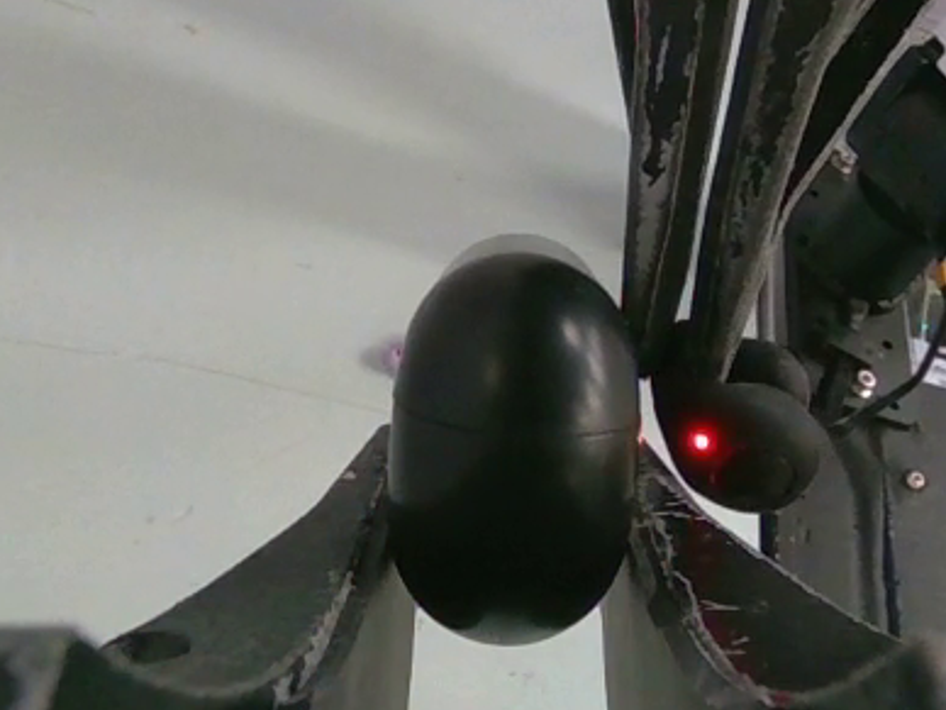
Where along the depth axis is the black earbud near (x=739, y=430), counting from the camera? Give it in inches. Depth: 4.8 in.
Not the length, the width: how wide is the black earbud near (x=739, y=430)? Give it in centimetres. About 1.7 cm across.
